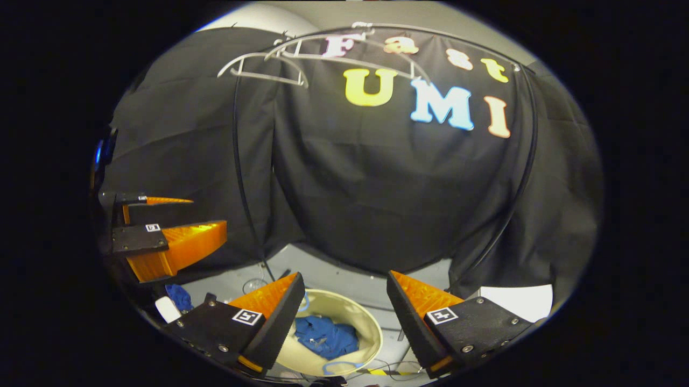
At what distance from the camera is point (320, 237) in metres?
1.114

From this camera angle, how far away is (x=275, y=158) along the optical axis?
104.2cm

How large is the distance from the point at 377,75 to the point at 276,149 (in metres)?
0.802

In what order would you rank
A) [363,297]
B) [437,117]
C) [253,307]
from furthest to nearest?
[363,297]
[437,117]
[253,307]

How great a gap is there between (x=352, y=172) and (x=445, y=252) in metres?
0.905

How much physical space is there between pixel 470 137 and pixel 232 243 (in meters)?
1.557

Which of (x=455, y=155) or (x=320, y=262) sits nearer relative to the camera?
(x=455, y=155)

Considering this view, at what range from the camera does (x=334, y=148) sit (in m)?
0.899

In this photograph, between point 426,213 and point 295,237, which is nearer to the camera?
point 426,213

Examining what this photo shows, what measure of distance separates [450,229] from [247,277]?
134.8cm

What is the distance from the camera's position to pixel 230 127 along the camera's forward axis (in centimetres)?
69.7

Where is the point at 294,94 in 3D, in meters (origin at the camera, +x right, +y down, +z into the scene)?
(-0.318, -0.724, 0.851)

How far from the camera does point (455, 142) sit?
70.7cm

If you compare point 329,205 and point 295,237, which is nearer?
point 329,205

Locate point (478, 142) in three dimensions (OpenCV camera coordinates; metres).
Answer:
(0.700, -0.329, 0.666)

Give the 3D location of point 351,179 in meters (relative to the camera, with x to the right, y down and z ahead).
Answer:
(0.030, -0.110, 0.907)

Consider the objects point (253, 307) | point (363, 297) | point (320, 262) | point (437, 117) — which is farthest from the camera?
point (320, 262)

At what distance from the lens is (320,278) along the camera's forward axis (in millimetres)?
1037

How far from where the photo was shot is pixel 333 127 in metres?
0.871

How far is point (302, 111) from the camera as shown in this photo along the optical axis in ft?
2.929

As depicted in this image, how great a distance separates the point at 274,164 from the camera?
3.489 ft

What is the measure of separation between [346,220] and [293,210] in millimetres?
415

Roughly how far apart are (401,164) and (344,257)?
77.5cm
